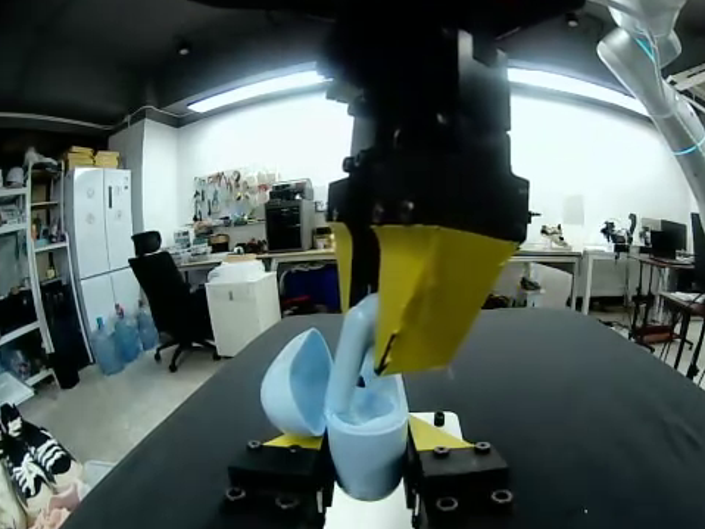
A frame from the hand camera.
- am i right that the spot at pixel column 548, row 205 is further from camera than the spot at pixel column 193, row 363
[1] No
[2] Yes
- [2] Yes
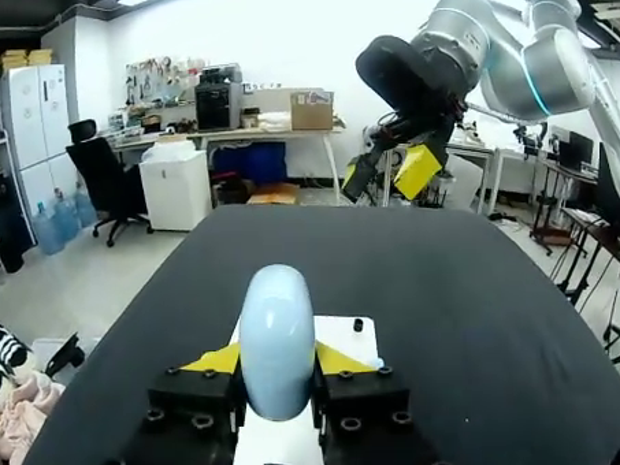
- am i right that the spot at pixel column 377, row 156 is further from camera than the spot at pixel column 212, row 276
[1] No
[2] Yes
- [1] No
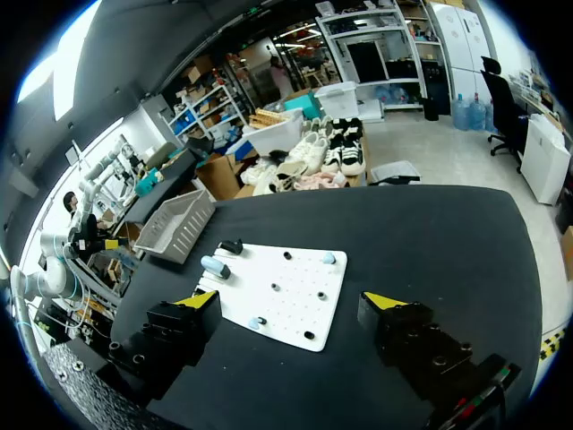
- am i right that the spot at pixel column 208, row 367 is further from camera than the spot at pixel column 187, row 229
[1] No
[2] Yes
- [1] No
